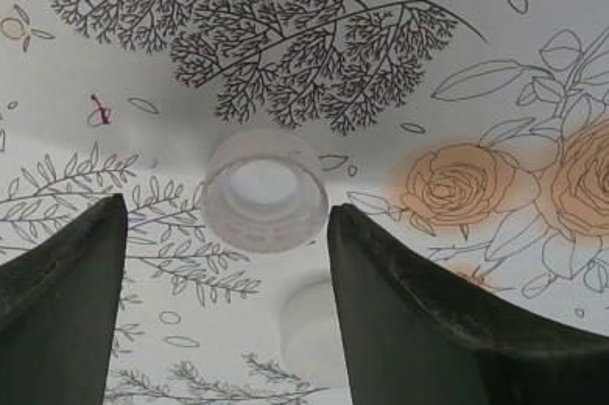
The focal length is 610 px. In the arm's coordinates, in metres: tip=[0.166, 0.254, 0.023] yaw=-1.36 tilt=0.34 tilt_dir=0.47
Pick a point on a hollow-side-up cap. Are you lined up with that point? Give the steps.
Hollow-side-up cap: at (265, 187)
Going straight down, the gripper lands at: (229, 196)
Offset right in the picture ≈ 0.010 m
Offset up in the picture ≈ 0.002 m
Picture right, in the arm's axes = (cos(yaw), sin(yaw)) = (cos(-1.36), sin(-1.36)) = (0.209, -0.978)
Picture up, in the arm's axes = (-sin(yaw), cos(yaw)) = (0.978, 0.209)
Move = offset right × picture right + offset up × picture up = 0.010 × (0.209, -0.978) + 0.002 × (0.978, 0.209) = (0.004, -0.009) m
Goal = tip + move = (0.166, 0.254) + (0.004, -0.009) = (0.170, 0.245) m
Distance to move = √(0.004² + (-0.009)²) = 0.010 m
Lined up (within 0.02 m)? 0.010 < 0.02, so yes
